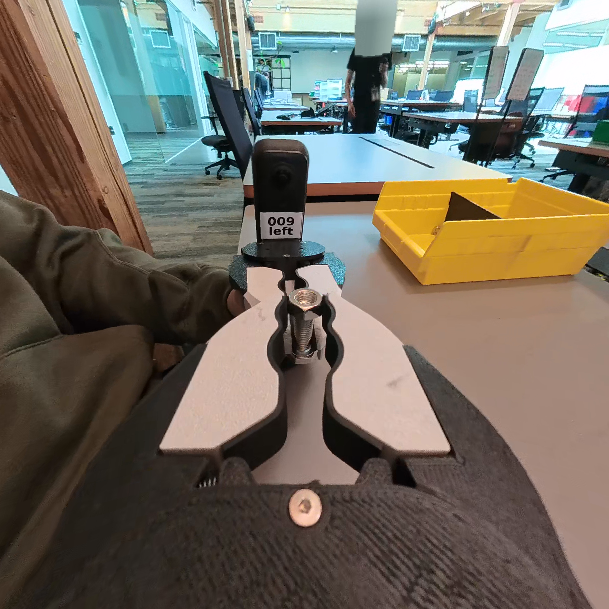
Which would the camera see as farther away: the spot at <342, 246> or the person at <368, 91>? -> the person at <368, 91>
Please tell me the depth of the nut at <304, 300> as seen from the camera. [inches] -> 5.5 inches
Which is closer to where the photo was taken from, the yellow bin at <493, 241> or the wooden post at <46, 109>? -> the yellow bin
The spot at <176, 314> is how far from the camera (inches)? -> 11.7 inches
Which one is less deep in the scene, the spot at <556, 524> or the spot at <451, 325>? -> the spot at <556, 524>
